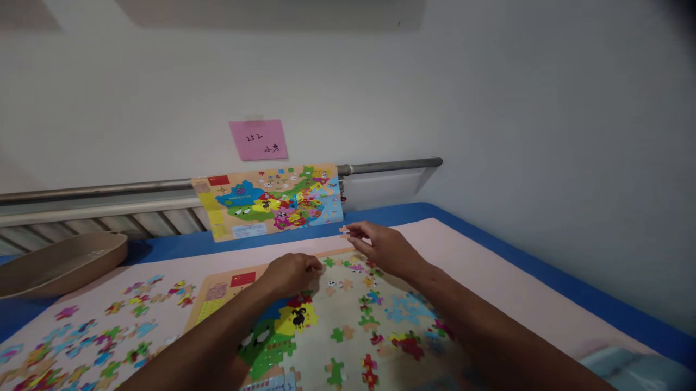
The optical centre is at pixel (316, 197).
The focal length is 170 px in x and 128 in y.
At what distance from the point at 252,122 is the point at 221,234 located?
0.46 metres

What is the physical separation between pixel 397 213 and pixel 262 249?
50.6 cm

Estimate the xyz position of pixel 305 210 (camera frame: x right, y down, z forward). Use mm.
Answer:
(-37, 58, 567)

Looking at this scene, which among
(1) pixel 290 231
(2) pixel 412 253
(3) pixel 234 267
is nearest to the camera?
(2) pixel 412 253

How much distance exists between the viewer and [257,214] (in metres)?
0.54

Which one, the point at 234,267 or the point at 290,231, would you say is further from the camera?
the point at 290,231

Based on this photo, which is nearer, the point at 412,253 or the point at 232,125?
the point at 412,253

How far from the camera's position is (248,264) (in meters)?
0.43

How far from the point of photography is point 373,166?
0.57 metres

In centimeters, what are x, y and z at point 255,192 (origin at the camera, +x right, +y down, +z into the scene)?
(-18.7, -1.8, 52.9)

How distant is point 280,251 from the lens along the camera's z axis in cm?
47.5

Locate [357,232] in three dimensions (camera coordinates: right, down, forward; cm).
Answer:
(8.5, 9.9, 35.8)

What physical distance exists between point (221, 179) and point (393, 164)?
54.8 cm

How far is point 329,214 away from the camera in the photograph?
0.59 meters

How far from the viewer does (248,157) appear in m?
0.53

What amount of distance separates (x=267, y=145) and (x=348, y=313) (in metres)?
0.57

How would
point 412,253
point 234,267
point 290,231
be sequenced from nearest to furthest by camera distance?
point 412,253 → point 234,267 → point 290,231

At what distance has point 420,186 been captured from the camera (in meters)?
0.74

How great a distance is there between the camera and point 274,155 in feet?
1.79

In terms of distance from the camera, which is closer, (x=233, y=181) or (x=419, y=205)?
(x=233, y=181)

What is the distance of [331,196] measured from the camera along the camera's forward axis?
0.57 m

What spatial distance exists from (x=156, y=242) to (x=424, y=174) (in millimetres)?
1038

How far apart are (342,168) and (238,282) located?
489mm
